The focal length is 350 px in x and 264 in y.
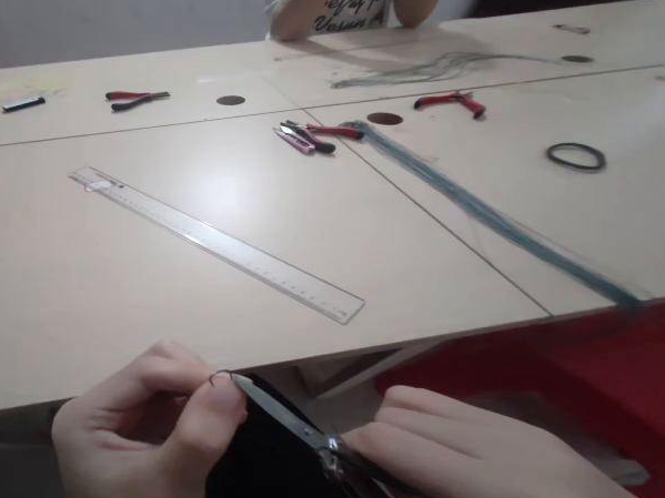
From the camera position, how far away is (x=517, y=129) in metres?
0.641

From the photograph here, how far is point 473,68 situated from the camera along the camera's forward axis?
828 mm

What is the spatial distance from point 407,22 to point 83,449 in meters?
1.319

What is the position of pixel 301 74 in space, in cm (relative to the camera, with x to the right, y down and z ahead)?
(-5.9, -47.5, 73.9)

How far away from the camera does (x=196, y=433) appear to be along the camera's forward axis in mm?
104

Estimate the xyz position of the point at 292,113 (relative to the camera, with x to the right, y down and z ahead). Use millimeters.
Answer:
(-63, -301, 601)

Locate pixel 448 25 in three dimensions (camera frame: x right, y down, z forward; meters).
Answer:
(0.277, -0.768, 1.071)

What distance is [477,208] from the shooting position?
18.69 inches

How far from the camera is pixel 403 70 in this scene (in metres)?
0.792

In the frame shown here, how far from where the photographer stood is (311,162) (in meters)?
0.498

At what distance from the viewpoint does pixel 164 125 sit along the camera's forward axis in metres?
0.506

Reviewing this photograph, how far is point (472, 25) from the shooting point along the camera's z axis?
1070 mm

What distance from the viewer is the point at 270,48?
865mm

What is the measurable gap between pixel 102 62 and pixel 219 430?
3.415ft
